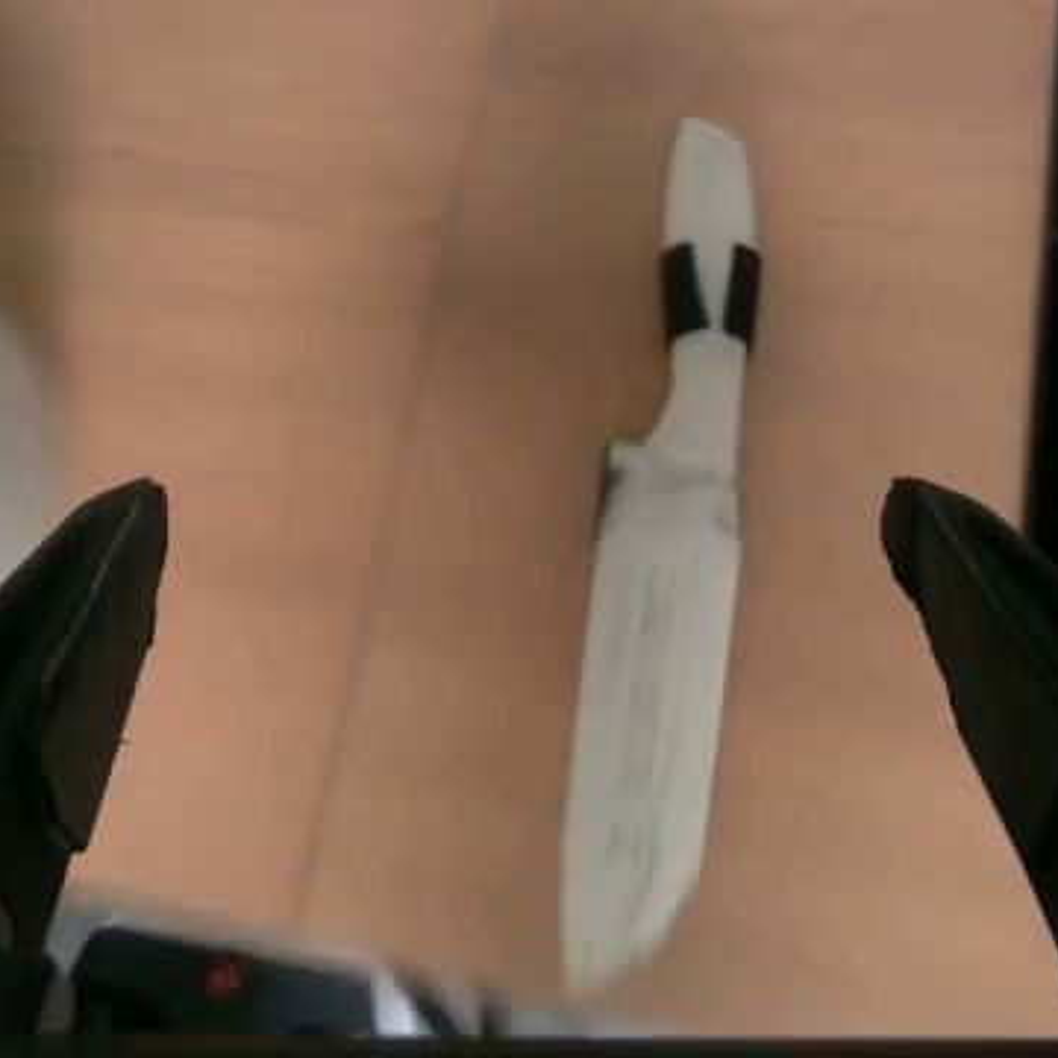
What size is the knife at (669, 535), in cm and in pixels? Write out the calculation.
True span ≈ 28.8 cm
Endpoints: (618, 973), (718, 126)
Span in pixels = √((718 − 618)² + (973 − 126)²) = 853 px
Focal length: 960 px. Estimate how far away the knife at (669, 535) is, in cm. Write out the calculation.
Distance = focal length × true span / span in pixels = 960 × 28.8 / 853 = 32.4 cm
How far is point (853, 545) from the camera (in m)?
0.31
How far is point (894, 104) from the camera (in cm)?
35.2
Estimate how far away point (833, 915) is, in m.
0.28
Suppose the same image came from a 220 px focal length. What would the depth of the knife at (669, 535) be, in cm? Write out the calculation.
Distance = focal length × true span / span in pixels = 220 × 28.8 / 853 = 7.4 cm
